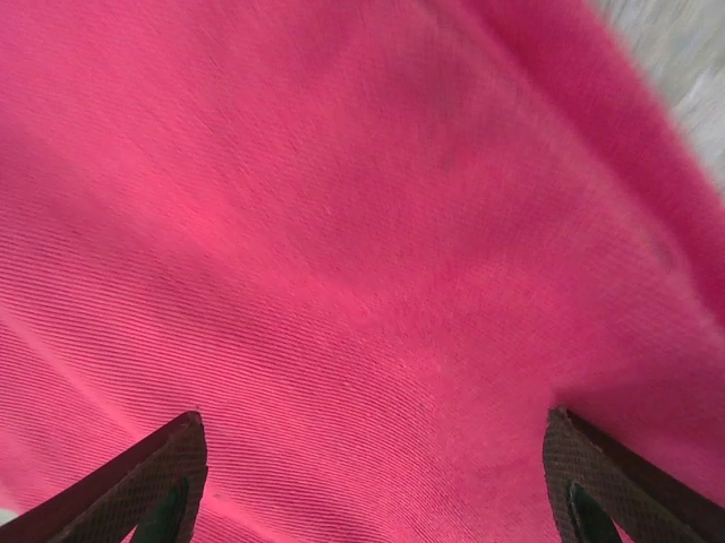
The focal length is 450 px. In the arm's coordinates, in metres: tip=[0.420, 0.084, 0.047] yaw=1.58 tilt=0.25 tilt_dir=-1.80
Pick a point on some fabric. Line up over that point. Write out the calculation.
Fabric: pixel (366, 232)
Where the gripper would land: (399, 365)
Offset right in the image ≈ -0.009 m
Offset up in the image ≈ 0.037 m
Image right, in the arm's axes = (cos(yaw), sin(yaw)) = (cos(1.58), sin(1.58)) = (-0.009, 1.000)
Image up, in the arm's axes = (-sin(yaw), cos(yaw)) = (-1.000, -0.009)
Move = offset right × image right + offset up × image up = -0.009 × (-0.009, 1.000) + 0.037 × (-1.000, -0.009) = (-0.037, -0.009) m
Goal = tip + move = (0.420, 0.084) + (-0.037, -0.009) = (0.383, 0.075) m
Length of the move = √((-0.037)² + (-0.009)²) = 0.038 m
Already lined up (within 0.02 m)? 0.038 ≥ 0.02, so no
